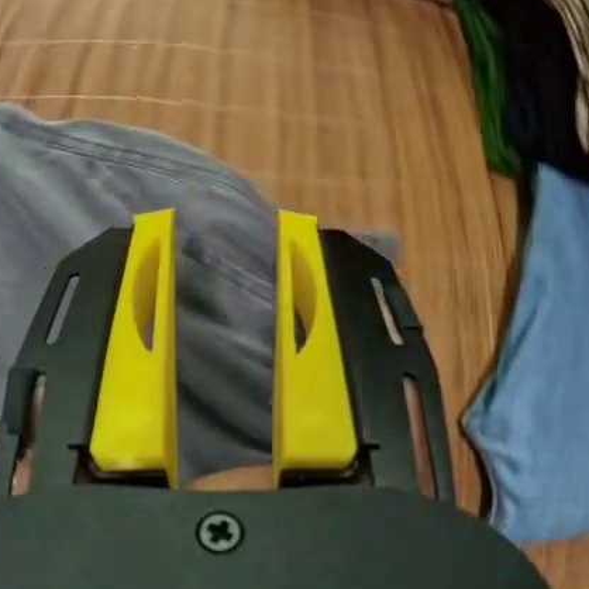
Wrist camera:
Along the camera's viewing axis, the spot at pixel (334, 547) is 50 mm out.
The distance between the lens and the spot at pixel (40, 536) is 43 mm.
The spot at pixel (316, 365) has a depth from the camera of 80 mm.
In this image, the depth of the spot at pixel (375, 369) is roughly 81 mm.
